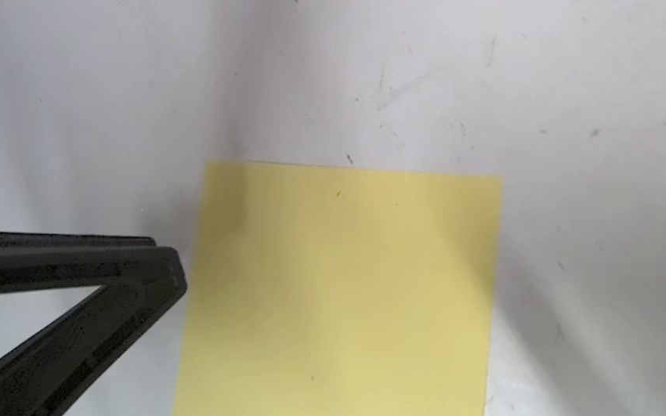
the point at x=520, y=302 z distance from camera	13.9 centimeters
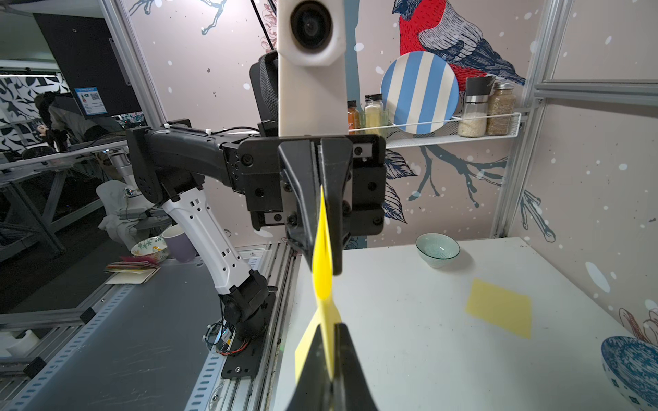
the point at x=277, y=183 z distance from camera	16.0 centimeters
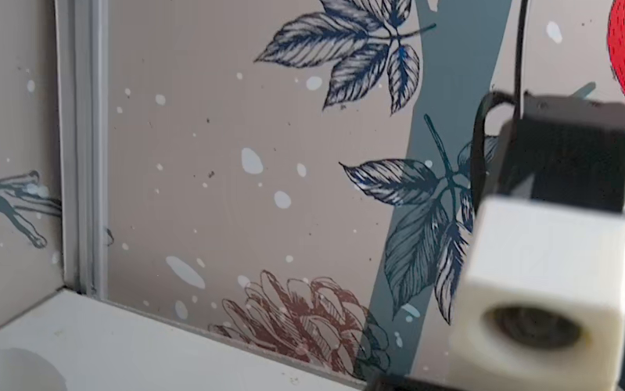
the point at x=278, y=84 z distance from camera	72.9 centimeters
